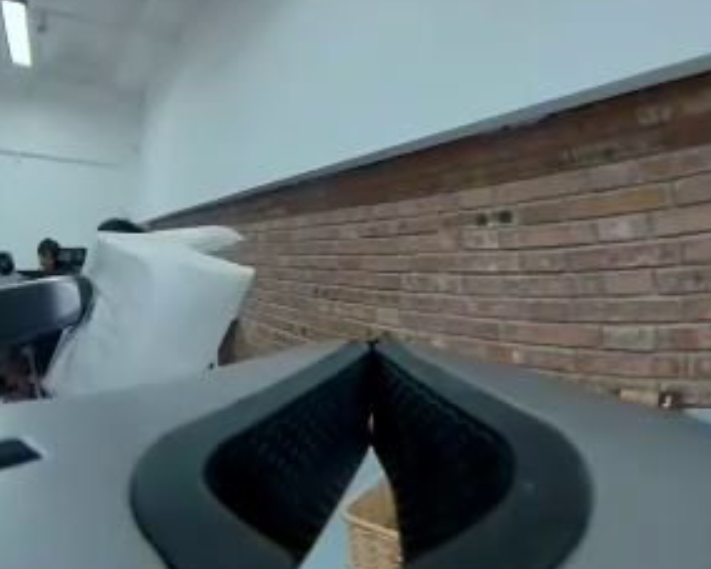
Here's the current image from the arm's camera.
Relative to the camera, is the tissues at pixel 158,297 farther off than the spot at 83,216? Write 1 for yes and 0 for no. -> 0
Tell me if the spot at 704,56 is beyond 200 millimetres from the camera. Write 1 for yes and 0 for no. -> 1
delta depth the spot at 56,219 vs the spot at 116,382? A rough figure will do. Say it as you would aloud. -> Three thousand five hundred ninety-one millimetres
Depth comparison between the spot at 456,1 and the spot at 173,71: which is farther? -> The spot at 173,71
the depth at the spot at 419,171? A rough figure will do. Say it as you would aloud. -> One thousand one hundred ten millimetres
